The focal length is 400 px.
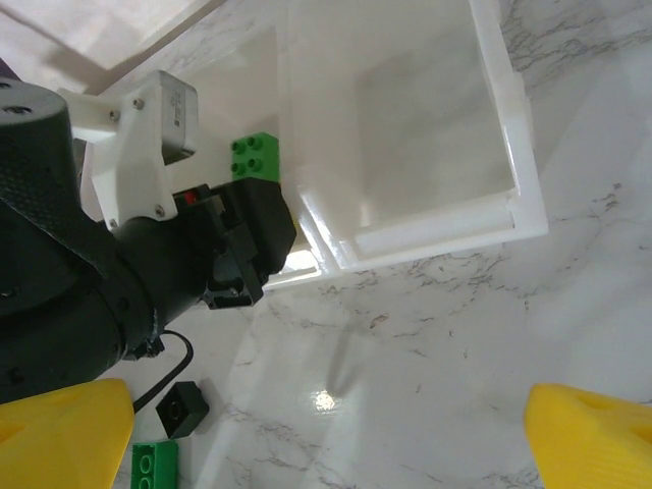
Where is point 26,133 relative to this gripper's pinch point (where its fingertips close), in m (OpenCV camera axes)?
(-0.083, -0.067, 0.016)

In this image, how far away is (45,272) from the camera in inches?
4.93

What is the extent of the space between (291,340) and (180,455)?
0.476 ft

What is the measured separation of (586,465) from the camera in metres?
0.073

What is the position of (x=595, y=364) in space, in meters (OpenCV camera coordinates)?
(0.137, 0.059, 0.202)

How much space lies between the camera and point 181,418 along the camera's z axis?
314 mm

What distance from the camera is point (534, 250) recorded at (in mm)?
230

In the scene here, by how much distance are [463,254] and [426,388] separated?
0.086 meters

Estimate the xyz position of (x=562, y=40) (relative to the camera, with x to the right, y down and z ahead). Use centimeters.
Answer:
(14.9, -13.0, 24.9)

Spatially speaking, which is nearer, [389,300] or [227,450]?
[389,300]

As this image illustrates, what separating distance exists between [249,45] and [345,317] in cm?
29.8

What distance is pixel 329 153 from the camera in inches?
10.92

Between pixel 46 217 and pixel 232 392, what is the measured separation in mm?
239

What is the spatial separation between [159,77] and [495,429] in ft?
0.860

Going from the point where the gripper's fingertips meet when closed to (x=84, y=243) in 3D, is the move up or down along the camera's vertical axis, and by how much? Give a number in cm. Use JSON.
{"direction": "up", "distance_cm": 3.7}

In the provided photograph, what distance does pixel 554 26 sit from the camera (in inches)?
9.99

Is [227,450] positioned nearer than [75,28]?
Yes

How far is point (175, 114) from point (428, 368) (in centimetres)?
20.7

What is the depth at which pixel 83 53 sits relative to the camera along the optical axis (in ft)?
1.744

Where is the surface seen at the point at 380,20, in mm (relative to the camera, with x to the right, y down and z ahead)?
(43, -181, 317)

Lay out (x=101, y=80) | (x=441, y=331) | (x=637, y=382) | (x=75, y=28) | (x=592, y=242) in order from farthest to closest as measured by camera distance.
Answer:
(x=101, y=80), (x=75, y=28), (x=441, y=331), (x=592, y=242), (x=637, y=382)

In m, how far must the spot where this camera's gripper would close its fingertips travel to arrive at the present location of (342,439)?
0.193

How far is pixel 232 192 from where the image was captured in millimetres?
221

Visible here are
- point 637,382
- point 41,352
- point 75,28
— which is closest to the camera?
point 41,352

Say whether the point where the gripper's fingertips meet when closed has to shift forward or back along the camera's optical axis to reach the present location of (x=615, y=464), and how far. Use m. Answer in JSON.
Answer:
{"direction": "back", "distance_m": 0.027}

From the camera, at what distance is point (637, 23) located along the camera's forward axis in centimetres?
22.9

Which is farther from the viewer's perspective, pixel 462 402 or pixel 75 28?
pixel 75 28
